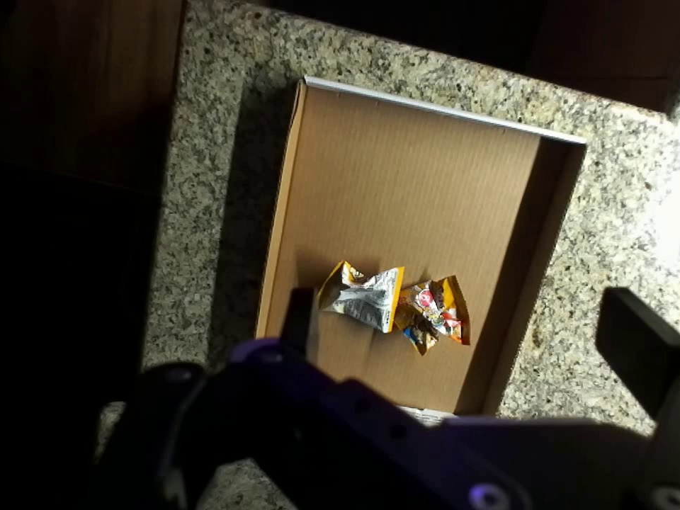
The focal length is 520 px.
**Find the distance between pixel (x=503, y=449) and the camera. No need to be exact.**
9 centimetres

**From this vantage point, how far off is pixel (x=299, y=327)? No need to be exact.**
13 centimetres

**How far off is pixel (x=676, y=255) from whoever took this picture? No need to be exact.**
63 centimetres

